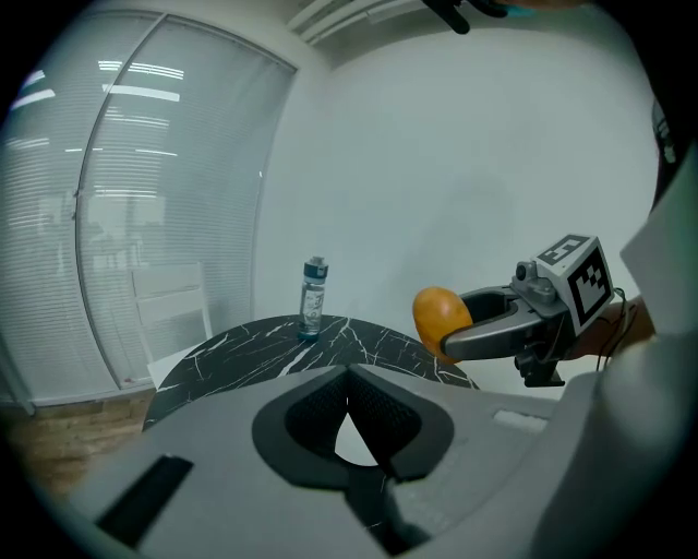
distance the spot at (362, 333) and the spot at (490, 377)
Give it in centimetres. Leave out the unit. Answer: 60
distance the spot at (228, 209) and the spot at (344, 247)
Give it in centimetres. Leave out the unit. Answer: 76
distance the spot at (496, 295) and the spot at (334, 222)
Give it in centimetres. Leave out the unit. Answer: 76
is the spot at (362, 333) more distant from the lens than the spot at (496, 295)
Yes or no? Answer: Yes
